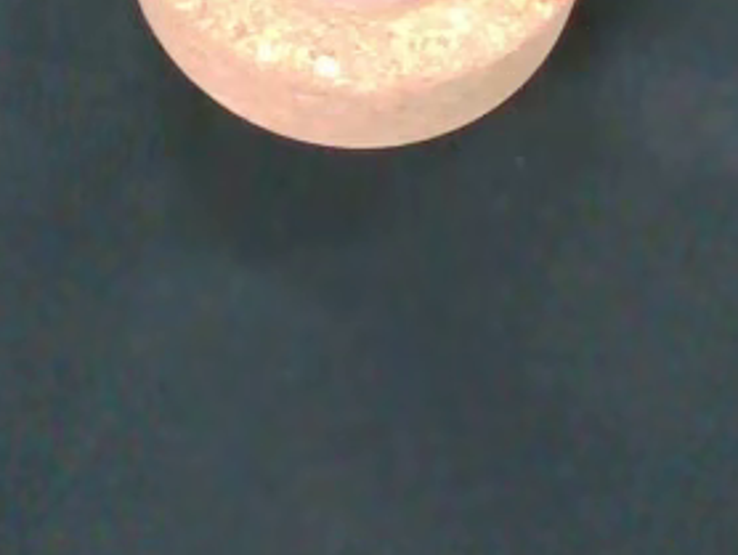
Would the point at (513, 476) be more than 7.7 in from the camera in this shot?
Yes.

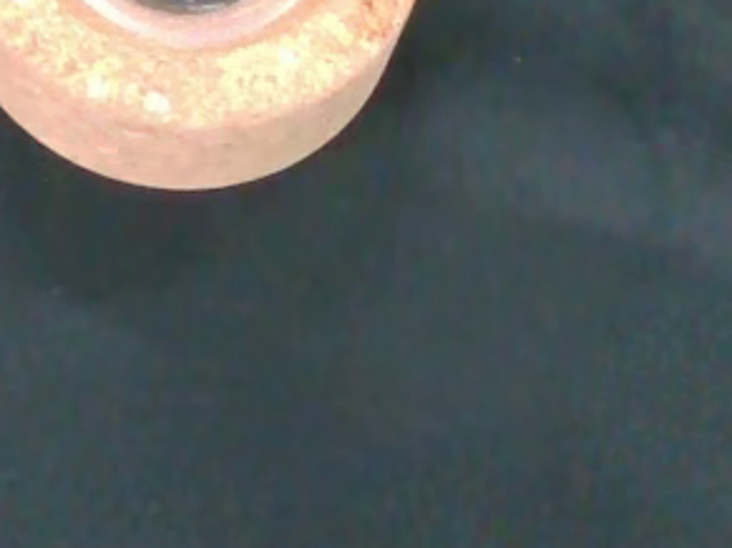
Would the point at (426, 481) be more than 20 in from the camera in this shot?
No.

